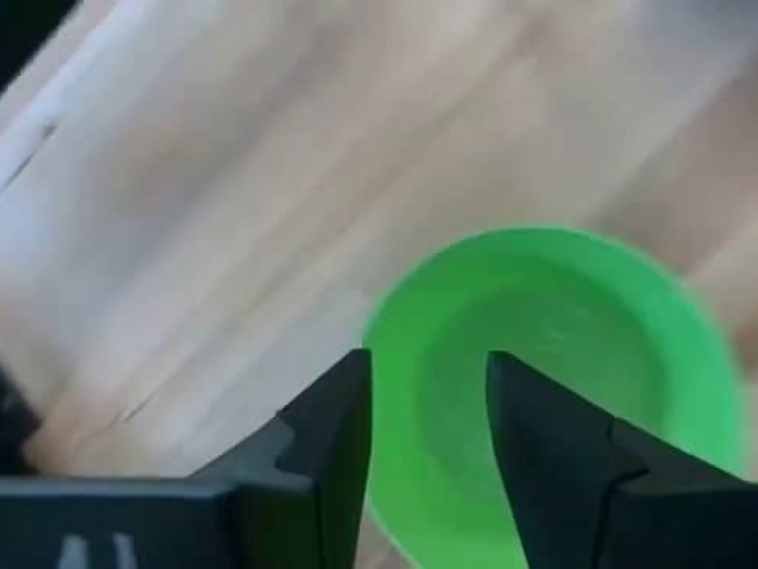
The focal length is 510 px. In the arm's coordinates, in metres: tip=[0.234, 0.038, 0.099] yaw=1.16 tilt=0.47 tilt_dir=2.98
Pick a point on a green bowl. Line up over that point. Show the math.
Green bowl: at (575, 372)
Where the gripper would land: (448, 361)
Gap right in the picture ≈ 0.054 m
Gap up in the picture ≈ -0.005 m
Picture right, in the arm's axes = (cos(yaw), sin(yaw)) = (cos(1.16), sin(1.16)) = (0.399, 0.917)
Picture up, in the arm's axes = (-sin(yaw), cos(yaw)) = (-0.917, 0.399)
Move = gap right × picture right + gap up × picture up = 0.054 × (0.399, 0.917) + (-0.005) × (-0.917, 0.399) = (0.026, 0.048) m
Goal = tip + move = (0.234, 0.038) + (0.026, 0.048) = (0.260, 0.086) m
Distance to move = √(0.026² + 0.048²) = 0.055 m
Lined up before the move (within 0.02 m)? 0.055 ≥ 0.02, so no
